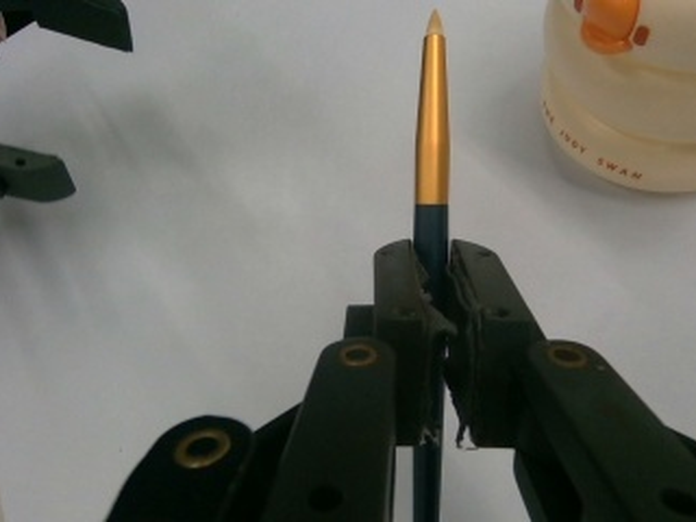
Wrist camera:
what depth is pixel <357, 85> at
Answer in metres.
0.264 m
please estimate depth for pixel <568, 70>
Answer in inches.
6.5 in
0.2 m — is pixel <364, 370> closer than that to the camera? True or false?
true
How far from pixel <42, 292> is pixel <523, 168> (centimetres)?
25.9 cm
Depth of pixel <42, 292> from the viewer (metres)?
0.269 m
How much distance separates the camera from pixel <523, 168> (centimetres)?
21.3 cm
